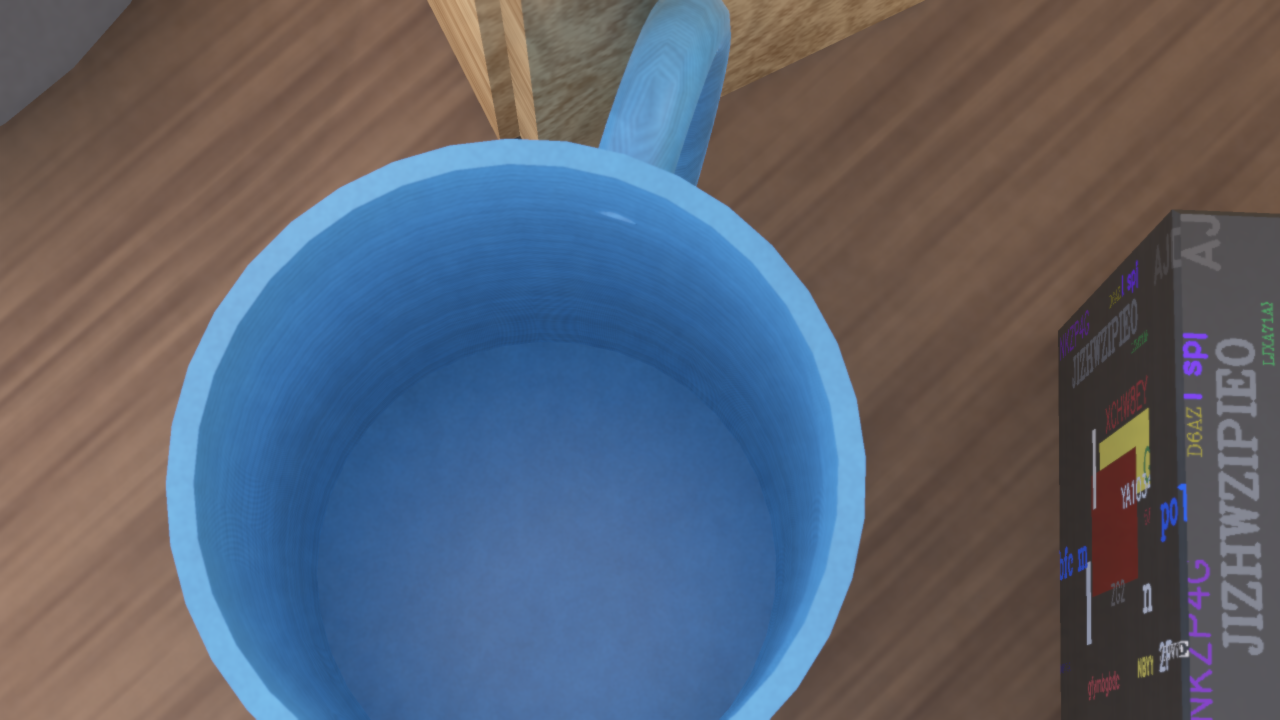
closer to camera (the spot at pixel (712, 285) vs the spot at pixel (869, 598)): the spot at pixel (712, 285)
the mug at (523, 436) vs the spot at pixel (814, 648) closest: the spot at pixel (814, 648)
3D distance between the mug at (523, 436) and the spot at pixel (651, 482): 0.021 metres
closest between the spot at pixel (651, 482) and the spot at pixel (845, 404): the spot at pixel (845, 404)
